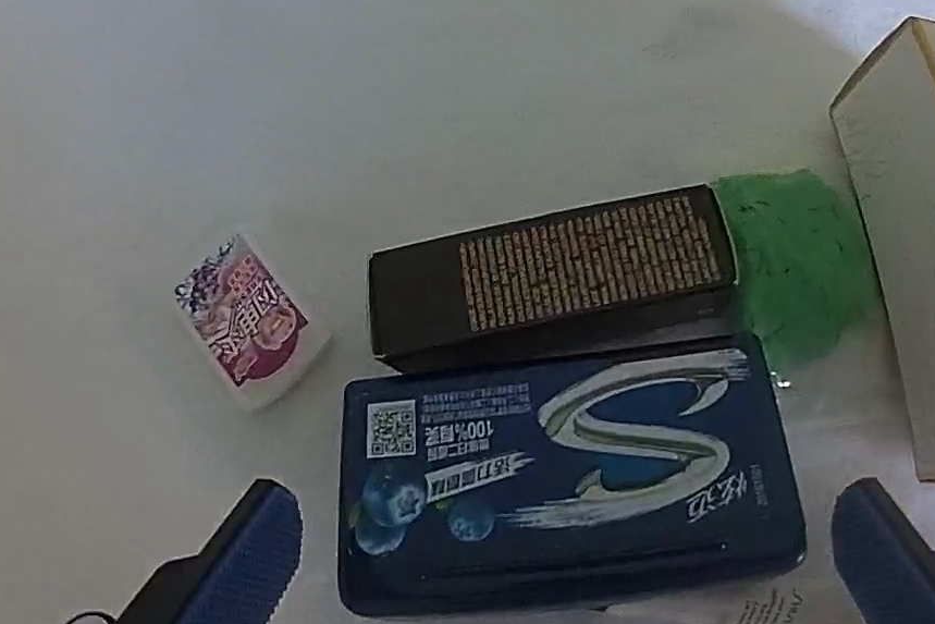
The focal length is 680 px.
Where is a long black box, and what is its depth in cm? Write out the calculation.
Location: (552, 277)
Edges: (370, 320), (731, 249)
Apparent size = √((731 - 370)² + (320 - 249)²) = 368 px
Physical size ≈ 7.8 cm
Depth = focal length · physical size / apparent size = 680 · 7.8 / 368 = 14.4 cm
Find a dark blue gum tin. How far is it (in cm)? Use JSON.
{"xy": [564, 472], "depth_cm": 12.7}
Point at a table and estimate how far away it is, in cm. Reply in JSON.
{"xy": [454, 14], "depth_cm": 19.2}
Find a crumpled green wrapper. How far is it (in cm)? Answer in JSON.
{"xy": [794, 265], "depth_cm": 15.8}
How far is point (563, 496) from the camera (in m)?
0.13
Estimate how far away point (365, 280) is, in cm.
16.5
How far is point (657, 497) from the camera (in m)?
0.12
